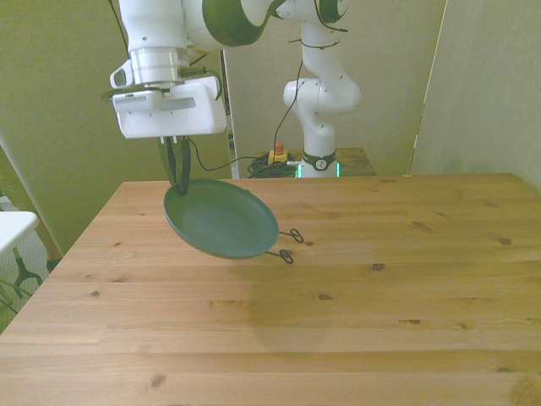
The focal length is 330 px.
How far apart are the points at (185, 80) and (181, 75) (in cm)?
0.9
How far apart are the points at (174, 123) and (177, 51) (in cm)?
10.2
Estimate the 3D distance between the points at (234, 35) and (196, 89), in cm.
9.8
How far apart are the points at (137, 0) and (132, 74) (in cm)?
9.6
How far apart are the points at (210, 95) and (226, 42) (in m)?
0.100
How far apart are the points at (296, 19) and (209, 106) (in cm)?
50.9
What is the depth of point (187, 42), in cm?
52.5
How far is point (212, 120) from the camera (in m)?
0.481
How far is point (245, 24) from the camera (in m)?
0.479
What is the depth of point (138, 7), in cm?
45.0
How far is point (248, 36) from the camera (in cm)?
49.7
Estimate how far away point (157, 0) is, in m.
0.453
